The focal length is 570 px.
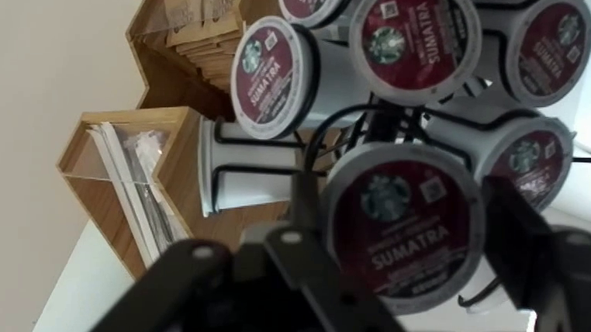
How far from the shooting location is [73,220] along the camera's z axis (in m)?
0.57

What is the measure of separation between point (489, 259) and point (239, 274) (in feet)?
0.25

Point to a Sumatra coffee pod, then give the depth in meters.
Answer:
[404,231], 0.153 meters

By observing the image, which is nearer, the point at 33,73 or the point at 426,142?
the point at 426,142

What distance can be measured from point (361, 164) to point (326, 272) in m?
0.05

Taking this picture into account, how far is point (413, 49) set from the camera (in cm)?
21.2

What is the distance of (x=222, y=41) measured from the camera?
1.557ft

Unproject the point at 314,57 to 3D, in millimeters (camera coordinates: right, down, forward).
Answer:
(7, -42, 218)

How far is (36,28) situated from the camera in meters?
0.61

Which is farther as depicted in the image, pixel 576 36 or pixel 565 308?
pixel 576 36

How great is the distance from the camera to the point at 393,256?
0.503 ft

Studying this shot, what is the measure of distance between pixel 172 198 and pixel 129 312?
28.9 centimetres

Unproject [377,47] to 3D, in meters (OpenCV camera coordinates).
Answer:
(0.031, -0.045, 0.214)

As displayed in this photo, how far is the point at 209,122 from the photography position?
28.5 centimetres

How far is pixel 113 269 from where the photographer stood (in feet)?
1.85

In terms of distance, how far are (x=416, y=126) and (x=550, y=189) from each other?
0.06 meters

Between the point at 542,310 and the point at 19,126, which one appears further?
the point at 19,126

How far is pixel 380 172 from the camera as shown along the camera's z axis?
15.1cm
